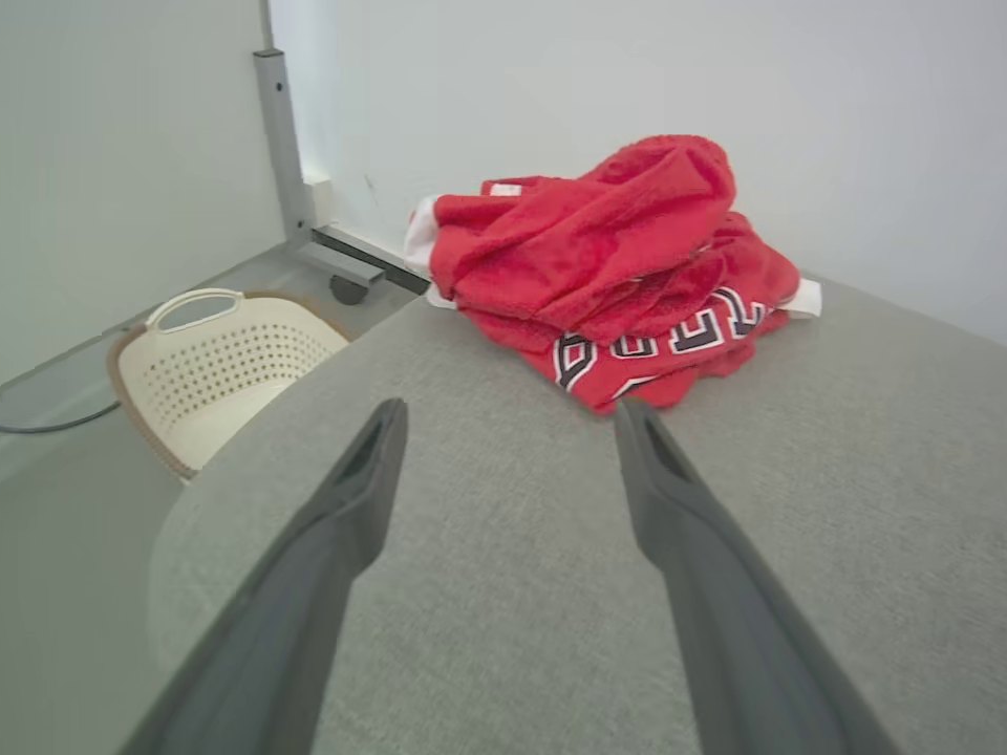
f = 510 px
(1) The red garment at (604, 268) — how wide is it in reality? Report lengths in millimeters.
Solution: Looks like 154 millimeters.
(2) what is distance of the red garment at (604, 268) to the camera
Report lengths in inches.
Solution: 10.4 inches or so.
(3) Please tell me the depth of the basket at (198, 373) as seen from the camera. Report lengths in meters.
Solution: Roughly 0.674 meters from the viewpoint.
